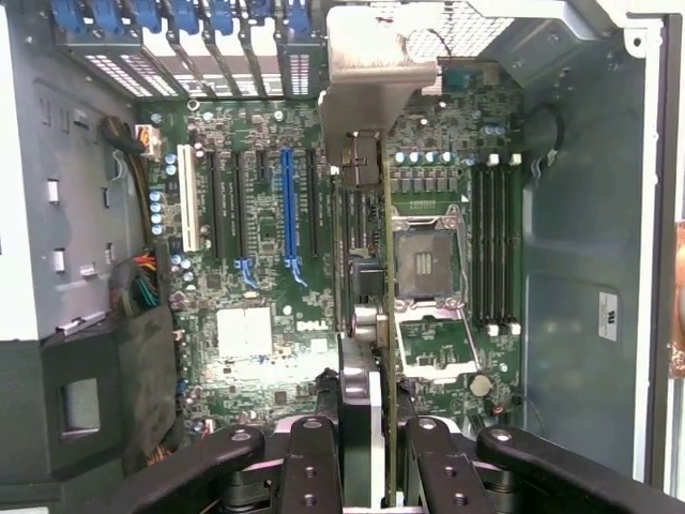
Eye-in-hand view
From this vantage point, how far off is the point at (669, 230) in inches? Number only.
9.0

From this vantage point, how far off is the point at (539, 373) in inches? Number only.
14.0

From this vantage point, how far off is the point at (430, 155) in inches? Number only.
14.1

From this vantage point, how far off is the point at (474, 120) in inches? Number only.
14.4

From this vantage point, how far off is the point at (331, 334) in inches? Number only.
14.6

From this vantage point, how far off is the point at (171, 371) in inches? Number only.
13.1

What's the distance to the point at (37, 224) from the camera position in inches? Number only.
8.5

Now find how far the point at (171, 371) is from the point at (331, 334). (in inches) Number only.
5.2

